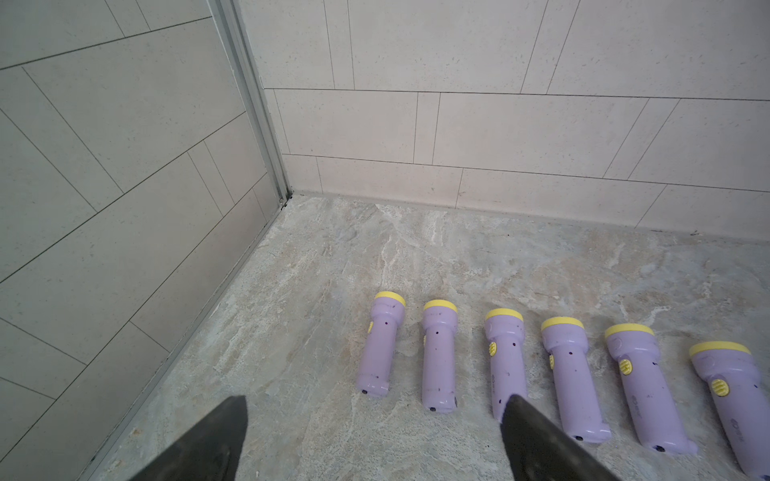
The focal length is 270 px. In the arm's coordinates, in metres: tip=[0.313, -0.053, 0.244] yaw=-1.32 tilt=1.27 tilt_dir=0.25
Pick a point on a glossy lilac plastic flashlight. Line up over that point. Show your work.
Glossy lilac plastic flashlight: pixel (632, 343)
Where the gripper would land: below the image
Gap right in the image ≈ 0.298 m
Gap up in the image ≈ 0.121 m
Image right, in the arm's axes = (cos(yaw), sin(yaw)) = (cos(-1.32), sin(-1.32)) = (0.248, -0.969)
Image up, in the arm's axes = (-sin(yaw), cos(yaw)) = (0.969, 0.248)
Move = gap right × image right + gap up × image up = 0.298 × (0.248, -0.969) + 0.121 × (0.969, 0.248) = (0.191, -0.259) m
Target = tip + move = (0.313, -0.053) + (0.191, -0.259) = (0.504, -0.312) m
Distance to move = √(0.191² + (-0.259)²) = 0.322 m
Lined up before moving (within 0.02 m)? 0.322 ≥ 0.02, so no
